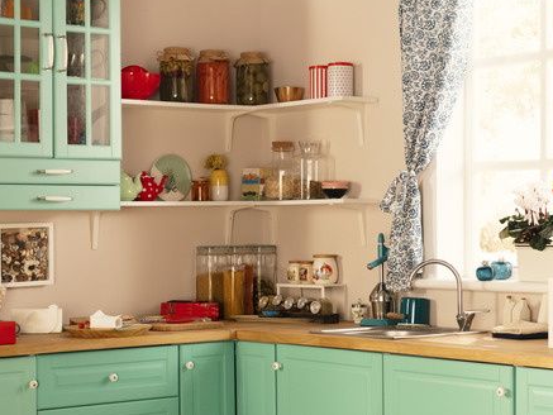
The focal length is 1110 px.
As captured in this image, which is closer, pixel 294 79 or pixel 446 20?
pixel 446 20

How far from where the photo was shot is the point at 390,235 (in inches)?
183

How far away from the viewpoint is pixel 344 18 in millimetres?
4992

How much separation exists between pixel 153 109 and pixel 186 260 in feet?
2.36

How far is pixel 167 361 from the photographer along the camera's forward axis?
14.5 ft

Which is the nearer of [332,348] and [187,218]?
[332,348]

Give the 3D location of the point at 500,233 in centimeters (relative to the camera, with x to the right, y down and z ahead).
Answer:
(86, 10, 425)

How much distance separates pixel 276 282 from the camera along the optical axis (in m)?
5.32

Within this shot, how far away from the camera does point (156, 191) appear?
198 inches

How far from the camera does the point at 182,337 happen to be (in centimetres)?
445

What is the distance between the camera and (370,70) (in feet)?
15.9

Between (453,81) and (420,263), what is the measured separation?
2.48 feet

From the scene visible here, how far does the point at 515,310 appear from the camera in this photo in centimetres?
420

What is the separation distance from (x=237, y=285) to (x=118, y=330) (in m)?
0.87

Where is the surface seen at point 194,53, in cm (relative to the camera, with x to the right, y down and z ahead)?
(-39, -73, 526)

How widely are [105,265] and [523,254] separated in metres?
1.84

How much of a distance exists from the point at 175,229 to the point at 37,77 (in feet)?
3.60

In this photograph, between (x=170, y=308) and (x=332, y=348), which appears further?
(x=170, y=308)

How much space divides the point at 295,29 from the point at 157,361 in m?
1.78

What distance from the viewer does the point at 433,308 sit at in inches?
181

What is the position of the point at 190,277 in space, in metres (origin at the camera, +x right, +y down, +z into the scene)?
(-0.40, 0.33, 5.24)
